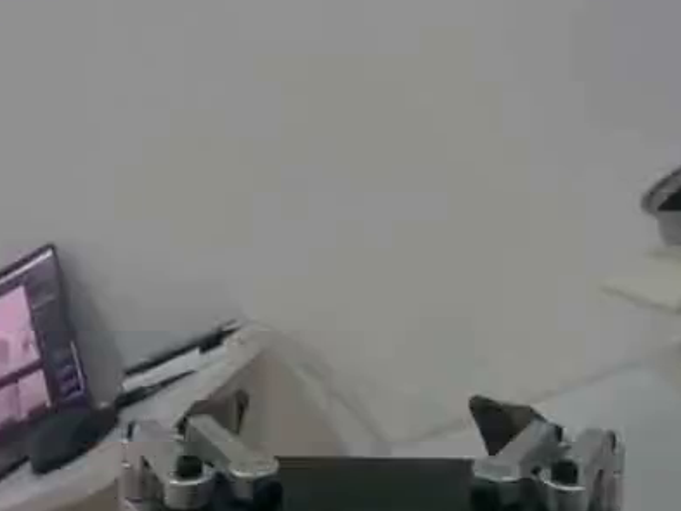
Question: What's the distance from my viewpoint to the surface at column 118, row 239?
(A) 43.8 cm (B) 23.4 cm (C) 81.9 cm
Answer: (C)

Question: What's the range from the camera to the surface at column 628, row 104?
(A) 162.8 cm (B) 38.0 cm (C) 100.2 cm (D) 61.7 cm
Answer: (D)

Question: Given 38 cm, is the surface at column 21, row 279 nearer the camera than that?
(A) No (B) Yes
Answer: (A)

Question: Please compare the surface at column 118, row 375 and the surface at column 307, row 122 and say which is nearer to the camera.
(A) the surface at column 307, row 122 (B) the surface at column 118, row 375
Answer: (A)

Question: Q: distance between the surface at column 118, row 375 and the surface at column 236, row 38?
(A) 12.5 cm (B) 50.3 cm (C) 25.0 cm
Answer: (B)

